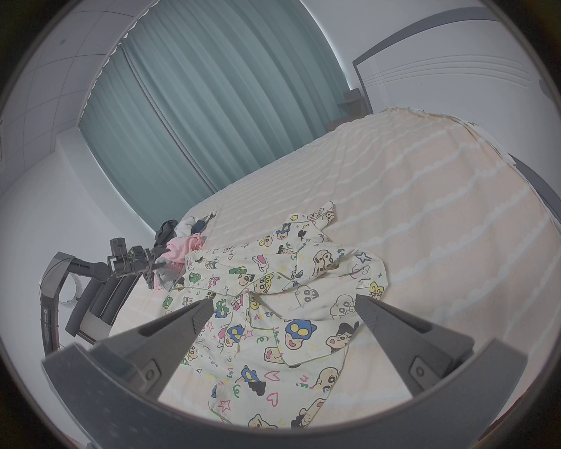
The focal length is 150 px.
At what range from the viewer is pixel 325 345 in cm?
16.0

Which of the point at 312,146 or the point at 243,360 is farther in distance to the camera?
the point at 312,146

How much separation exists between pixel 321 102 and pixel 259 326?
5.410 feet

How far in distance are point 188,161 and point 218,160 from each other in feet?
1.214

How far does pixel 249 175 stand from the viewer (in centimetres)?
125.9

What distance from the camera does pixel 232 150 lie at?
140.6 cm

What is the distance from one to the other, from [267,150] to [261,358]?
1545 millimetres

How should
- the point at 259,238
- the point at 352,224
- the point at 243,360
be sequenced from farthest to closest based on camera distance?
the point at 259,238
the point at 352,224
the point at 243,360

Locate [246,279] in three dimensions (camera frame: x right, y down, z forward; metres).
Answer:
(-0.078, 0.125, 0.333)

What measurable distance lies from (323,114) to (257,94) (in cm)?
64.4

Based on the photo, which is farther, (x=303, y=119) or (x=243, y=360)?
(x=303, y=119)

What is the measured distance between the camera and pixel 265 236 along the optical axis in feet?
1.453

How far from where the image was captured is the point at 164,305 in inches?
16.16

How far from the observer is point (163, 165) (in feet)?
4.825

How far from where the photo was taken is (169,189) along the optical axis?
5.546 feet

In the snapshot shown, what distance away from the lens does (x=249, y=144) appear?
1.368m

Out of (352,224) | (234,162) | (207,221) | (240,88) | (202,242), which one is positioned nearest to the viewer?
(352,224)

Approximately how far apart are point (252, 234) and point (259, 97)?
1.305m

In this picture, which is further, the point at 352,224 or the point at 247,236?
the point at 247,236

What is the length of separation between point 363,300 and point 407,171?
319mm

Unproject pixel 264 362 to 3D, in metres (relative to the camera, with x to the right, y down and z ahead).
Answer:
(-0.024, 0.208, 0.180)

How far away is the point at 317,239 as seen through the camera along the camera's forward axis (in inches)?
12.22

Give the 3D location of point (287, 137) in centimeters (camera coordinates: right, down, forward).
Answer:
(7.1, -83.2, 132.3)
